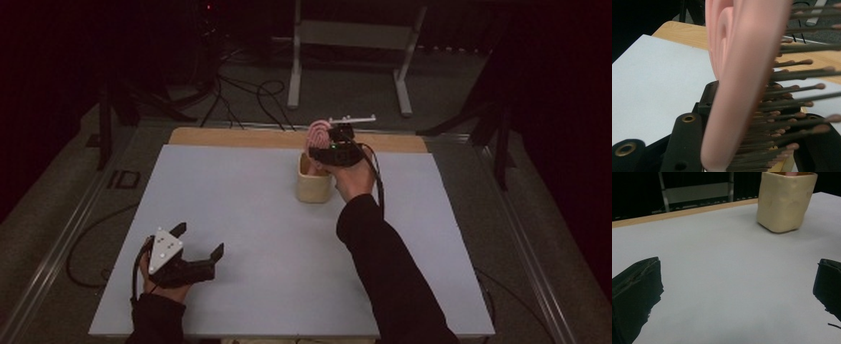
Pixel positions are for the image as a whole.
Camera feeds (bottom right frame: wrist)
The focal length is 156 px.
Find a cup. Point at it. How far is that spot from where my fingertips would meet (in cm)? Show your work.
Where the fingertips would meet: at (736, 268), depth ≈ 11.4 cm
Cup: at (786, 200), depth ≈ 28.3 cm
Ahead = object depth - fingertip depth = 28.3 - 11.4 = 16.9 cm
Right of the fingertips ≈ 10.6 cm
Down from the fingertips ≈ -11.2 cm
Total distance = sqrt(ahead^2 + right^2 + down^2) = sqrt(16.9^2 + 10.6^2 + (-11.2)^2) = 22.9 cm
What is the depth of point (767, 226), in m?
0.34
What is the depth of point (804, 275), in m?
0.23
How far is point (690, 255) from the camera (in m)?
0.27
